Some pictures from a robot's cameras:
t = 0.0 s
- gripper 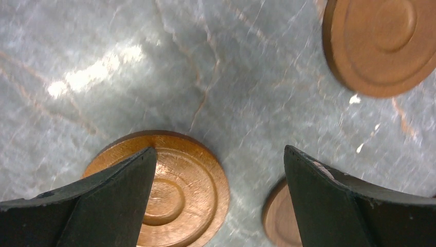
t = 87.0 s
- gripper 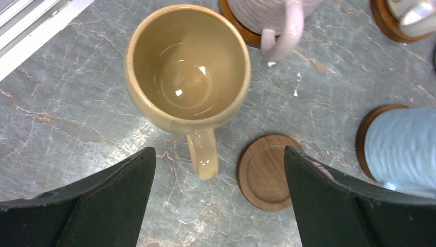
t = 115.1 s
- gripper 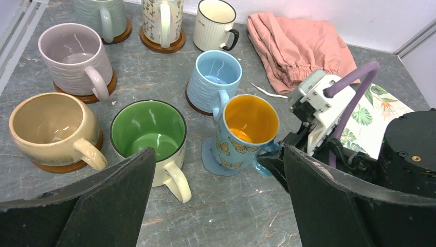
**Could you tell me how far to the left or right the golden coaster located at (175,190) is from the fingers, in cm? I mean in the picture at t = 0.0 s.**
3.2 cm left

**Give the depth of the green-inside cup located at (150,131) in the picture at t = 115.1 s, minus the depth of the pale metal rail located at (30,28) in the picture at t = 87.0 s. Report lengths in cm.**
17.5 cm

